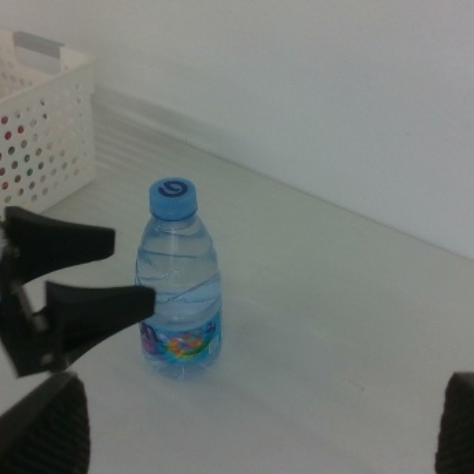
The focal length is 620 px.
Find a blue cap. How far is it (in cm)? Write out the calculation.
Position in the image: (172, 191)
Edge pixels: (150, 199), (195, 199)
Apparent span = 195 - 150 = 45 px
Real span ≈ 2.9 cm
Depth = focal length * real span / apparent span = 620 * 2.9 / 45 = 40.0 cm
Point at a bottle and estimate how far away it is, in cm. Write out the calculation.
Position in the image: (182, 334)
Edge pixels: (136, 278), (219, 278)
Apparent span = 219 - 136 = 83 px
Real span ≈ 5.8 cm
Depth = focal length * real span / apparent span = 620 * 5.8 / 83 = 43.3 cm
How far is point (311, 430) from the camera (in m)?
0.471
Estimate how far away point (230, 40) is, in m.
0.684
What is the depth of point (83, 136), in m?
0.682
